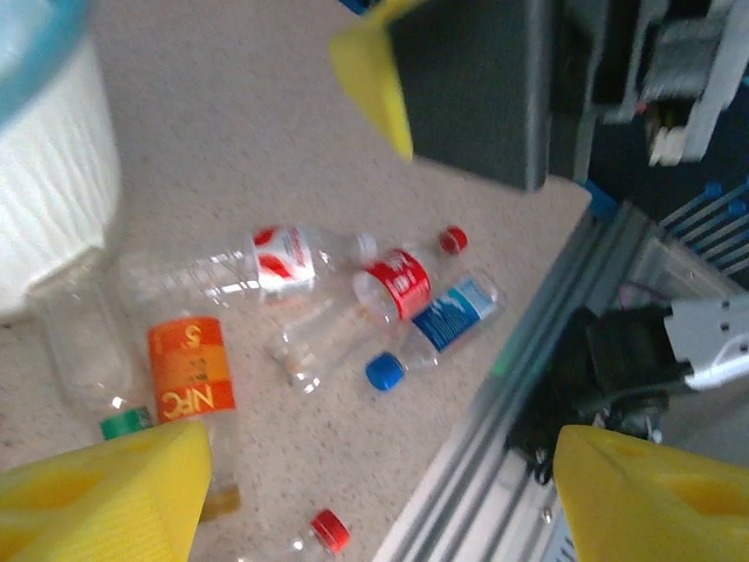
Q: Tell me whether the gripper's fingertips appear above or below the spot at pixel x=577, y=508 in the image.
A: Above.
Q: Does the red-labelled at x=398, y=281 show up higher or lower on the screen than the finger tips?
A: Higher.
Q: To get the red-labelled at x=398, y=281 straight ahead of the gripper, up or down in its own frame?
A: Down.
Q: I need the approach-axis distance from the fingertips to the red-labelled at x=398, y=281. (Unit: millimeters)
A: 308 mm.
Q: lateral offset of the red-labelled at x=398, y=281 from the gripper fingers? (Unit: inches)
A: Right: 0.6 in.
